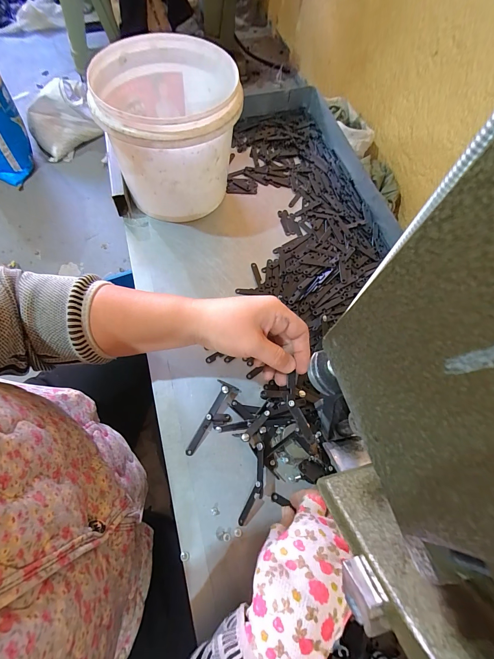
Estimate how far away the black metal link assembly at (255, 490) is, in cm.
31.3
